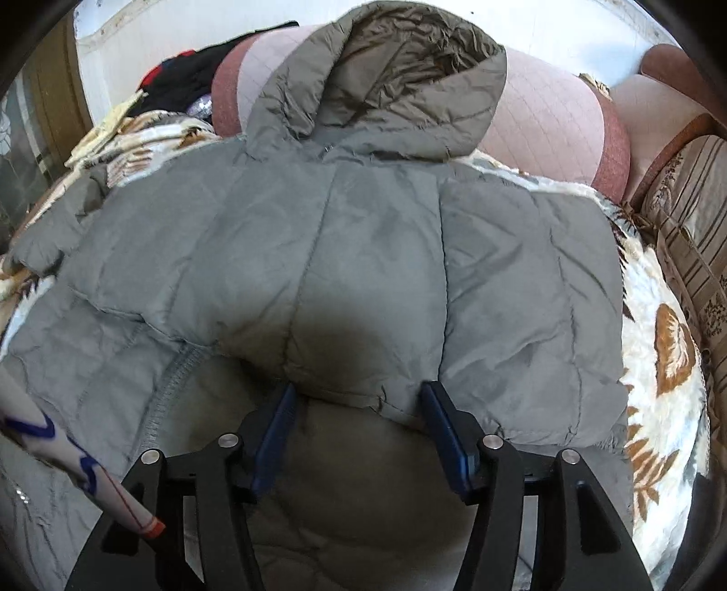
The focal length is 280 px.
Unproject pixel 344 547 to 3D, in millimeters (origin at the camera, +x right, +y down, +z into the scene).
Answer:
(-5, 88, 78)

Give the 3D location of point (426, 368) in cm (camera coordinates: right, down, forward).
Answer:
(2.9, 2.4, 11.7)

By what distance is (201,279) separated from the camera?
0.125 metres

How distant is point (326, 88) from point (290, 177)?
21.9 cm

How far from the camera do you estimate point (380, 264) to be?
0.436 feet

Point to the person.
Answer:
(68, 459)

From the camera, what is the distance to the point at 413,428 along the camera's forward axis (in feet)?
0.362

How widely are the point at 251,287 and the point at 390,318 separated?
0.065m

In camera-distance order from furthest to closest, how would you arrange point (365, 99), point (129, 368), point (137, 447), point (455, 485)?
point (365, 99) > point (129, 368) > point (137, 447) > point (455, 485)

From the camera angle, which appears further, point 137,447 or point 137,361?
point 137,361

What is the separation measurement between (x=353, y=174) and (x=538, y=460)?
0.195 metres

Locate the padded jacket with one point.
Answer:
(377, 255)

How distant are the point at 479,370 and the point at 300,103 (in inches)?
11.80

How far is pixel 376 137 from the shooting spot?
22.1 cm

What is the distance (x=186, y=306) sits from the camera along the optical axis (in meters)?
0.119

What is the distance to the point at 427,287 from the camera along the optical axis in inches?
5.13

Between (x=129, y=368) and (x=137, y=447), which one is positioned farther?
(x=129, y=368)

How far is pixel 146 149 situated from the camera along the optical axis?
337 mm

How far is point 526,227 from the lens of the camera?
5.59 inches
